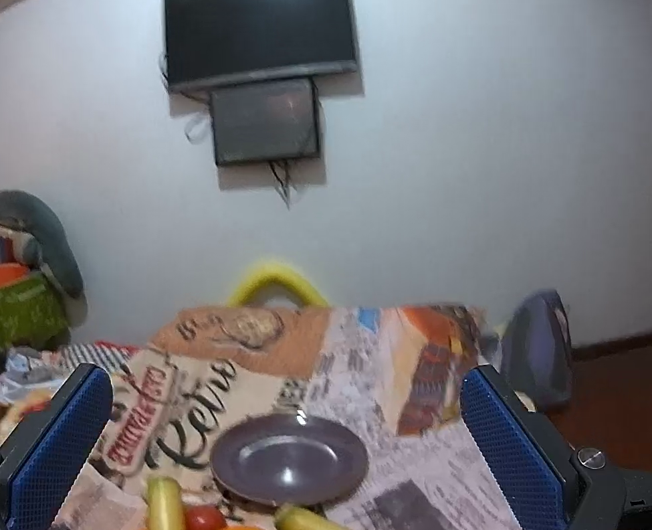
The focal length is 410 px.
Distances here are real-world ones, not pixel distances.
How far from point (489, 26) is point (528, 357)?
4.207ft

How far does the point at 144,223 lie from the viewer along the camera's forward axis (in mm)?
1575

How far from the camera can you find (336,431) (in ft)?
1.737

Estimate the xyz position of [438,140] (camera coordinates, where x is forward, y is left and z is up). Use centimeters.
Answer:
(147.6, -43.0, 46.4)

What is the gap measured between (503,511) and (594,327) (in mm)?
1670

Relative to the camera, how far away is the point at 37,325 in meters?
1.422

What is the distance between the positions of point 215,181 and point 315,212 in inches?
15.86

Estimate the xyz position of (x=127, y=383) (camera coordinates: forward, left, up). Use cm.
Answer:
(61.5, 32.7, -20.1)

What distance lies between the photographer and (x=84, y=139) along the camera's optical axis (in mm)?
1497

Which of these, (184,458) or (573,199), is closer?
(184,458)

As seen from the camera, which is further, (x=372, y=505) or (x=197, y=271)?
(x=197, y=271)

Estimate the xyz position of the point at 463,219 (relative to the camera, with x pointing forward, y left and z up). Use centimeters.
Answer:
(154.1, -53.6, 17.1)

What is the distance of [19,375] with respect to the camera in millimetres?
709

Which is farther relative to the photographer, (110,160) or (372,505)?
(110,160)

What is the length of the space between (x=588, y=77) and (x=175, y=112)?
1745 millimetres

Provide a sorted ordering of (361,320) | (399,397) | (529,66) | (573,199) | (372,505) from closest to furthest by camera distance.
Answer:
(372,505)
(399,397)
(361,320)
(529,66)
(573,199)

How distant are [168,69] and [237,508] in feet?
4.865

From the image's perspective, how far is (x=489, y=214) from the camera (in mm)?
1535

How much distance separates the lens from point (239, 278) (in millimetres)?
1618

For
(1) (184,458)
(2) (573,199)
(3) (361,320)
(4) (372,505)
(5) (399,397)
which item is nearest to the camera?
(4) (372,505)

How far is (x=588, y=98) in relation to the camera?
4.611 feet

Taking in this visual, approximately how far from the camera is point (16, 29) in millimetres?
1365

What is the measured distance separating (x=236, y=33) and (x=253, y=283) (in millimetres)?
955
